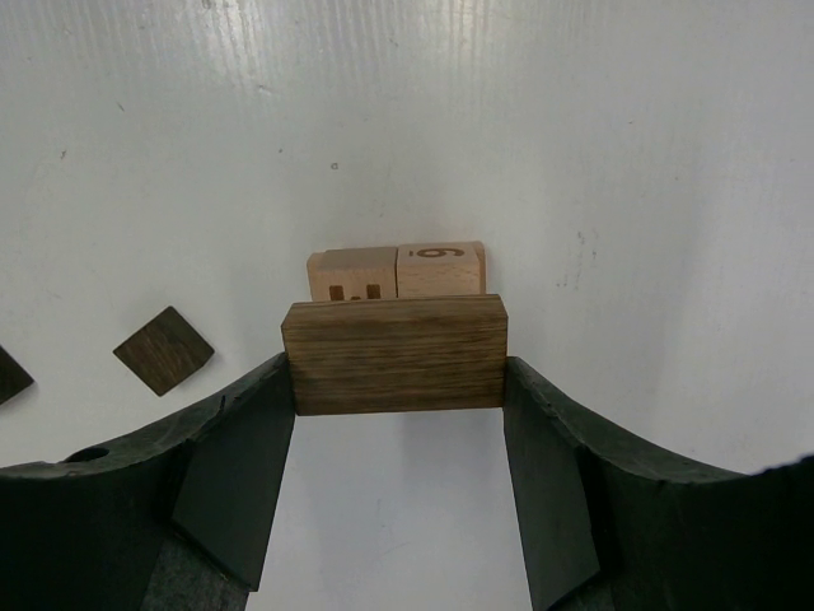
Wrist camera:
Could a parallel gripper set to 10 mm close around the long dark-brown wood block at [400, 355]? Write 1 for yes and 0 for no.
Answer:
0
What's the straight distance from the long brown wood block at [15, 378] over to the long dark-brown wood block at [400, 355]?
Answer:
218 mm
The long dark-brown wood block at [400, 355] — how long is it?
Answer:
58 mm
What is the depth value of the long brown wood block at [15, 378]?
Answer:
239 mm
